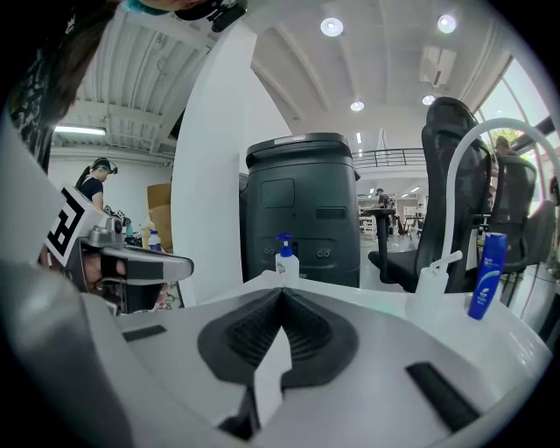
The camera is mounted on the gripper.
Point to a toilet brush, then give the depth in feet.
This photo doesn't show any toilet brush.
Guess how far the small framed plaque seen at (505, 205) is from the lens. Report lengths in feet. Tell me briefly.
I don't see the small framed plaque anywhere in the frame.
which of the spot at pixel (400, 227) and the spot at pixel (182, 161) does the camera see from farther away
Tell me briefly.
My answer is the spot at pixel (400, 227).
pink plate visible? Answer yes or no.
no
